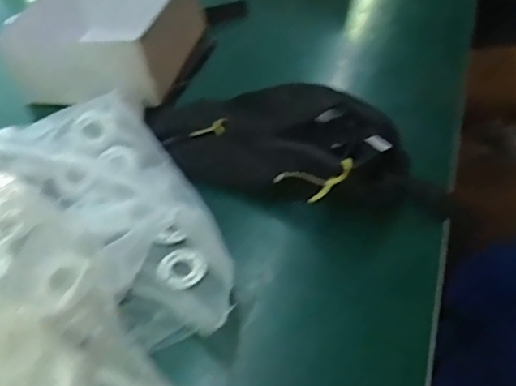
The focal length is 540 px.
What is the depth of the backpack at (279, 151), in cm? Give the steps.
Opposite edges: (146, 113), (447, 214)
Physical size ≈ 35.5 cm
Size in pixels = √((447 − 146)² + (214 − 113)²) = 317 px
Depth = focal length × physical size / size in pixels = 540 × 35.5 / 317 = 60.5 cm
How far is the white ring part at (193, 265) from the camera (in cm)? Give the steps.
Opposite edges: (198, 252), (167, 283)
Physical size ≈ 4.2 cm
Size in pixels = √((198 − 167)² + (283 − 252)²) = 44 px
Depth = focal length × physical size / size in pixels = 540 × 4.2 / 44 = 51.5 cm
